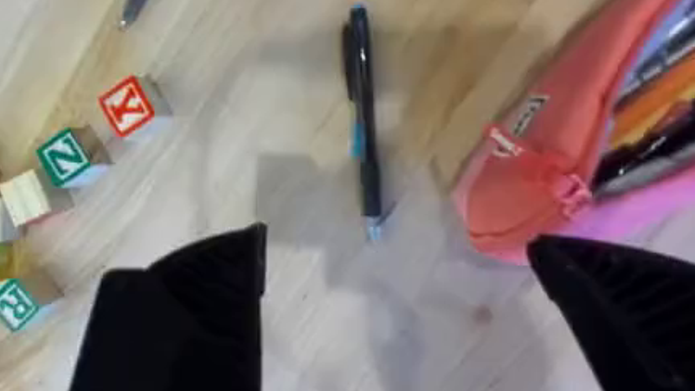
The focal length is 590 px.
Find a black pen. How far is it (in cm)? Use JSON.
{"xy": [357, 29], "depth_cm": 35.8}
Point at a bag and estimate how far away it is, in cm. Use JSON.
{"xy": [525, 197], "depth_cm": 27.8}
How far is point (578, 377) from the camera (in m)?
0.352
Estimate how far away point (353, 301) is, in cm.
37.6
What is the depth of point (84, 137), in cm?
38.7
